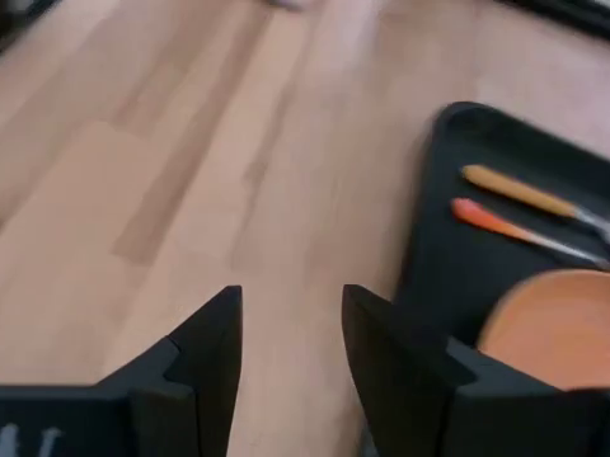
Input: Say how far the tool tip is from the tray located at x=465, y=265. Report lengths in cm. Digits only.
Output: 24.9
Input: Say how far the tool tip is from the yellow handle located at x=479, y=175. Report lengths in cm. Digits only.
Output: 31.1
